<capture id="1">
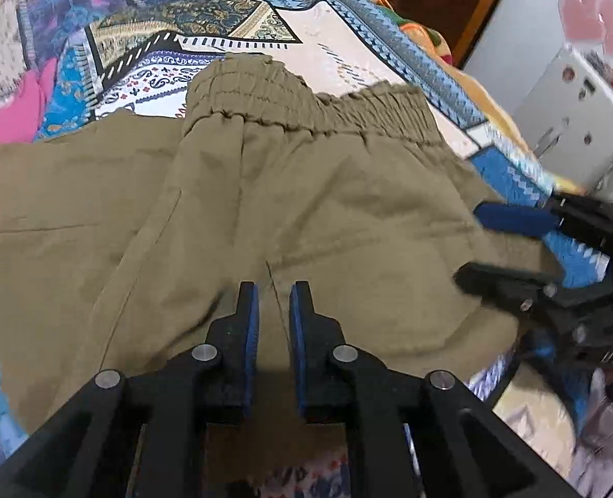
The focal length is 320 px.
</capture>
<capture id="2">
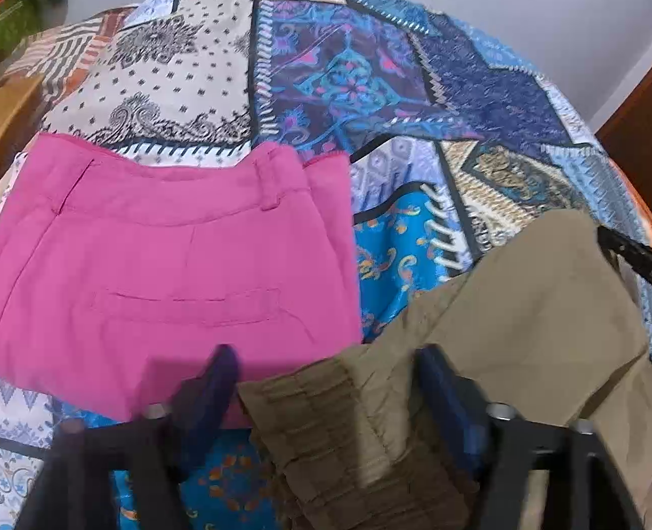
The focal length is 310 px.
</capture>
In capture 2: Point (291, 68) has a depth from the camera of ten inches.
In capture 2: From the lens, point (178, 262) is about six inches away.
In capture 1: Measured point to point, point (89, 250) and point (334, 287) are four inches apart.
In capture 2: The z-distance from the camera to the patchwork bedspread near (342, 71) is eleven inches.
